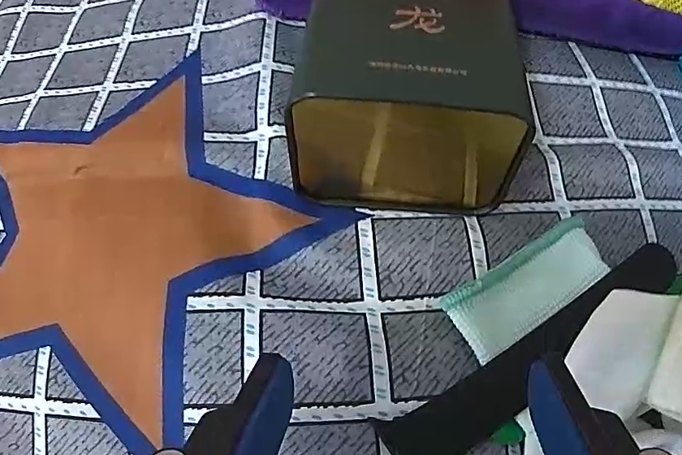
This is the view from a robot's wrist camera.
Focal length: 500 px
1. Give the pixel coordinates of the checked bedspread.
x=79, y=36
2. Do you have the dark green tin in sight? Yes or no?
yes
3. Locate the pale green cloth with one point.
x=524, y=291
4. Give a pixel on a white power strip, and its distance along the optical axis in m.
no white power strip in this image
